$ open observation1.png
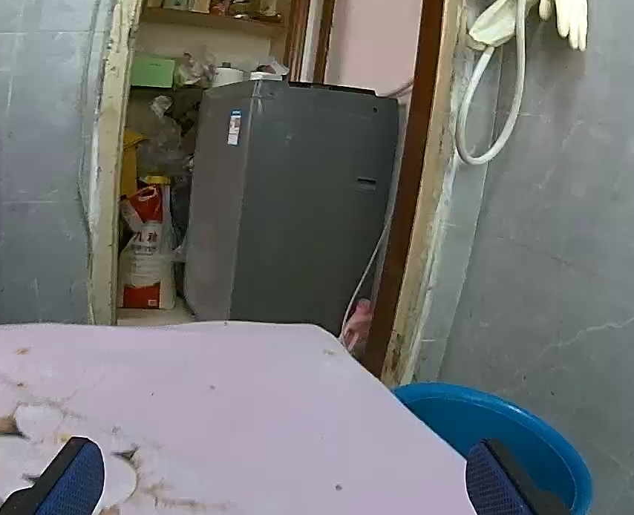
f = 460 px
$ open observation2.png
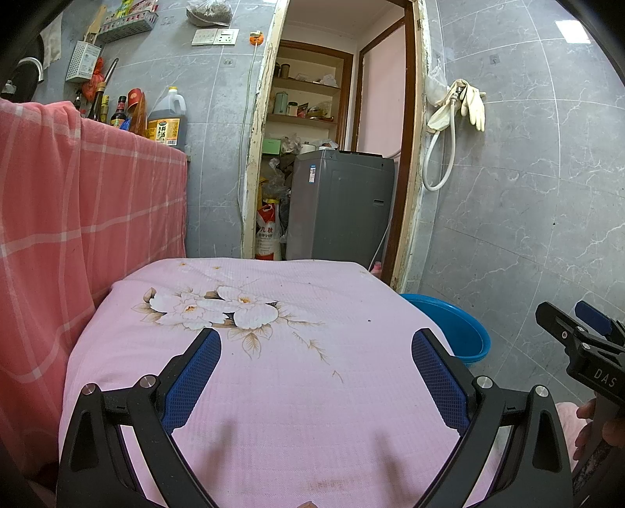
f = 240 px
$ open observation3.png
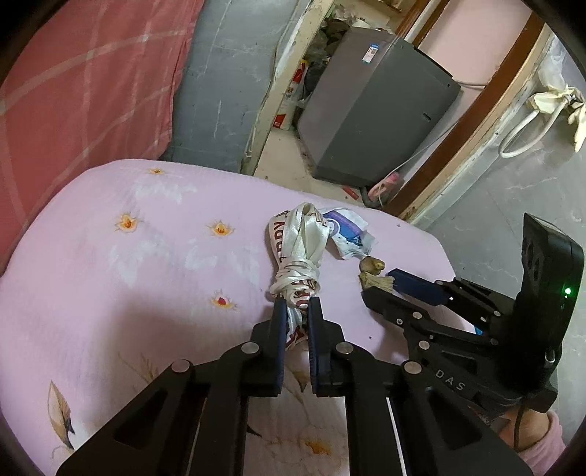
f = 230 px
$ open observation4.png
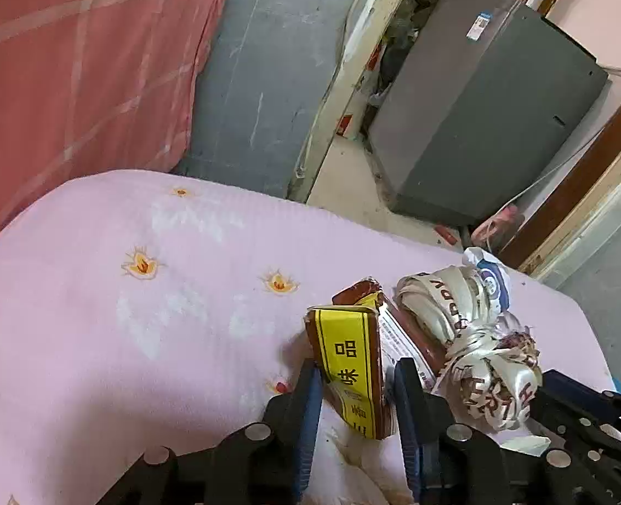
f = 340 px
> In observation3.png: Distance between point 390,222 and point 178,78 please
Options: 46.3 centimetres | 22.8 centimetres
46.3 centimetres
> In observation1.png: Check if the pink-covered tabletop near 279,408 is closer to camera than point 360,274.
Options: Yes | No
Yes
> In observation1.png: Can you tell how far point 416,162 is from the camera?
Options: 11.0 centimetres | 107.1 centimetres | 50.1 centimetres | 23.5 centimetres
107.1 centimetres
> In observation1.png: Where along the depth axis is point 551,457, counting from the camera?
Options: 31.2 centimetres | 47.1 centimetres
47.1 centimetres
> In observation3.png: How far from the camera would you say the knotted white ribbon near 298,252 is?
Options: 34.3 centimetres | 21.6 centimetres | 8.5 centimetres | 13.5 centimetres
13.5 centimetres
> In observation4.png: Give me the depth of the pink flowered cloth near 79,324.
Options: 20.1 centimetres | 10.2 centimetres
10.2 centimetres
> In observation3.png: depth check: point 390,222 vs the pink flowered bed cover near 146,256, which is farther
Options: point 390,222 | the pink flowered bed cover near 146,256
point 390,222
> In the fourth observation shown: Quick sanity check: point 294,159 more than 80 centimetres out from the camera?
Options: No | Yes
No
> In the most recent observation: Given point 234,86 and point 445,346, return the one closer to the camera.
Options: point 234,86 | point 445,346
point 445,346
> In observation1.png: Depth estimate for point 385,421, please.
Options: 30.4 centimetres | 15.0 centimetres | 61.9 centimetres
30.4 centimetres
